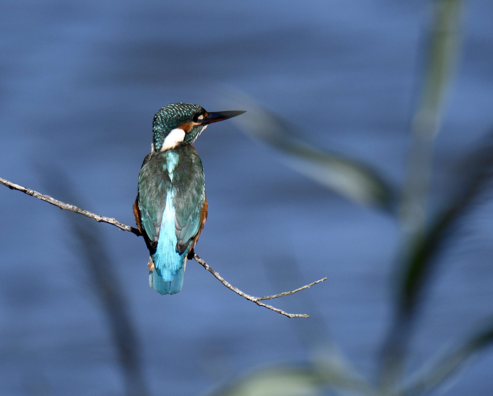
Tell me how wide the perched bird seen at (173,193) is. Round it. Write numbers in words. Five centimetres
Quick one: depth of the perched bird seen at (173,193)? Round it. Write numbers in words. Sixty-nine centimetres
